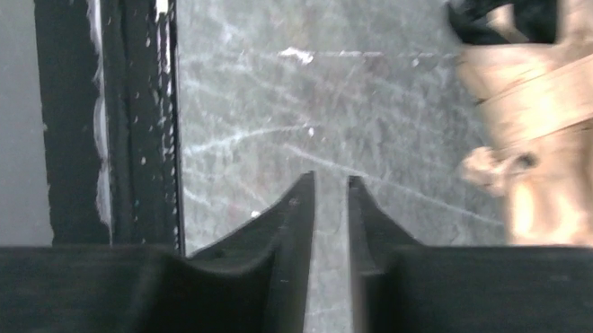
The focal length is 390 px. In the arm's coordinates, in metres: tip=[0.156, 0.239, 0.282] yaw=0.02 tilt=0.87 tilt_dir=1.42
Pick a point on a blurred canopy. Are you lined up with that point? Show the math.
Blurred canopy: pixel (578, 153)
Where the gripper would land, going straight down: (290, 148)
Offset right in the picture ≈ 0.124 m
Offset up in the picture ≈ 0.009 m
Picture right, in the arm's axes = (cos(yaw), sin(yaw)) = (cos(0.02), sin(0.02)) = (1.000, 0.020)
Picture up, in the arm's axes = (-sin(yaw), cos(yaw)) = (-0.020, 1.000)
Move = offset right * picture right + offset up * picture up = 0.124 * (1.000, 0.020) + 0.009 * (-0.020, 1.000) = (0.124, 0.011) m
Goal = tip + move = (0.156, 0.239) + (0.124, 0.011) = (0.280, 0.250) m
Distance to move = sqrt(0.124^2 + 0.011^2) = 0.124 m
Lined up (within 0.02 m)? 0.124 >= 0.02, so no
